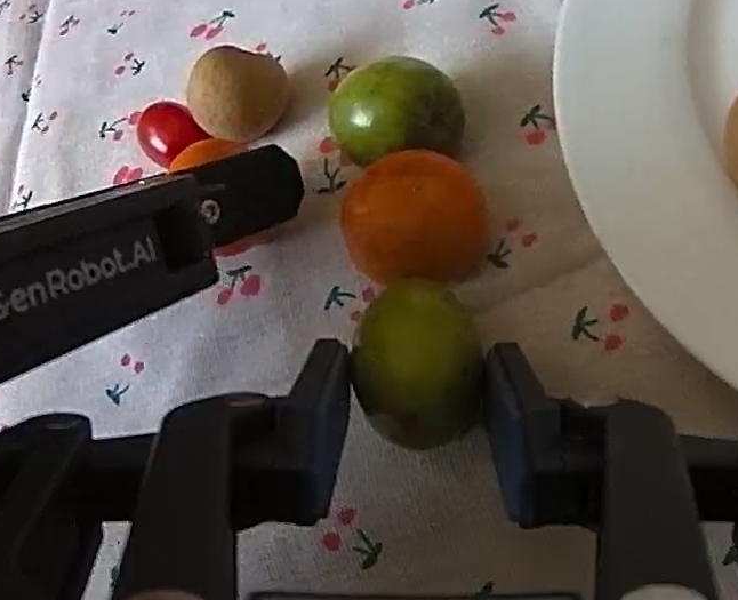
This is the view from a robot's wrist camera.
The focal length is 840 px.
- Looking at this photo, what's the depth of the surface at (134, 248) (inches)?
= 4.8
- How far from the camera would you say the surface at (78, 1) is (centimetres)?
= 33.7
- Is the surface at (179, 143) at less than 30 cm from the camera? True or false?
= True
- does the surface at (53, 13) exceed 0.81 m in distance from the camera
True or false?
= False
